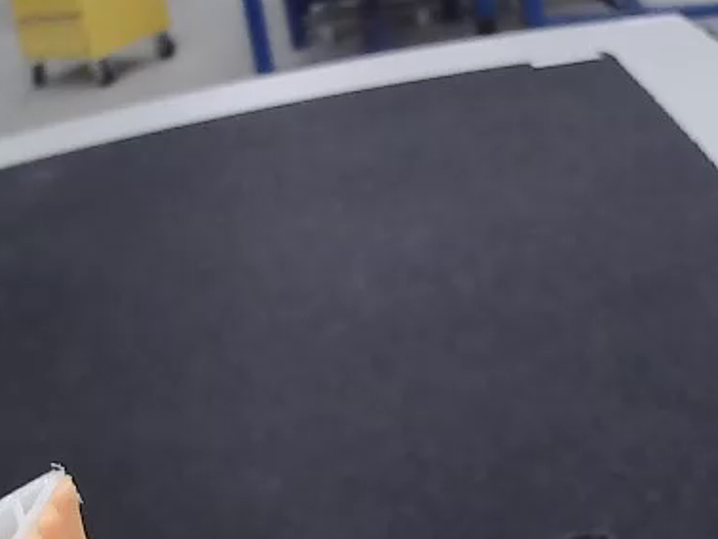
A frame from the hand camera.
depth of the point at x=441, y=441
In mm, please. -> 460 millimetres
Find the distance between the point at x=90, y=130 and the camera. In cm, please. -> 109.4 centimetres
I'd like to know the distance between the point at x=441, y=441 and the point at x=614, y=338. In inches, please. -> 4.4 inches
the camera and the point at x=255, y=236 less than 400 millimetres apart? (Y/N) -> N
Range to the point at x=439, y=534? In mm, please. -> 402 millimetres
